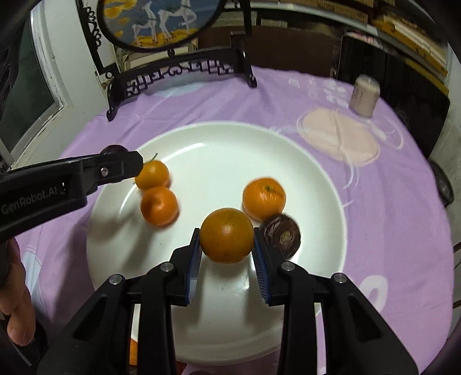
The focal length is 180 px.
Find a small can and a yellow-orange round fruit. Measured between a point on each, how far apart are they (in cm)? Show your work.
Small can: at (365, 94), depth: about 25.5 cm
Yellow-orange round fruit: at (226, 231), depth: about 10.4 cm
Gap across the image: about 37.5 cm
Depth gap = 25.5 - 10.4 = 15.1 cm
Total distance = sqrt(gap across the image^2 + depth gap^2) = sqrt(37.5^2 + 15.1^2) = 40.4 cm
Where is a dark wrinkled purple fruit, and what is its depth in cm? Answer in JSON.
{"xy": [281, 232], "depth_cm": 13.9}
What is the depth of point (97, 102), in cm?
96.7
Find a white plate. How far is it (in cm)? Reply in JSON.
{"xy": [228, 324], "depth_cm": 11.5}
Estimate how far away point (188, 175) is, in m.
0.21
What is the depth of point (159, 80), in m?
0.39
